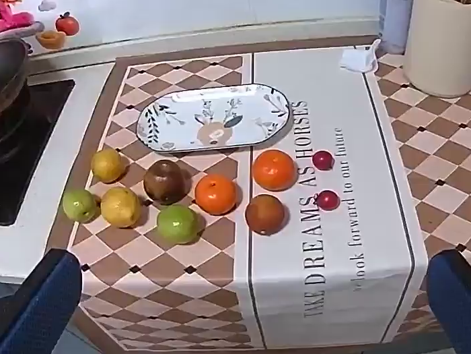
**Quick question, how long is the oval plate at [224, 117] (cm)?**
~28.0 centimeters.

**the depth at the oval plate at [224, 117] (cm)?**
~75.9 centimeters.

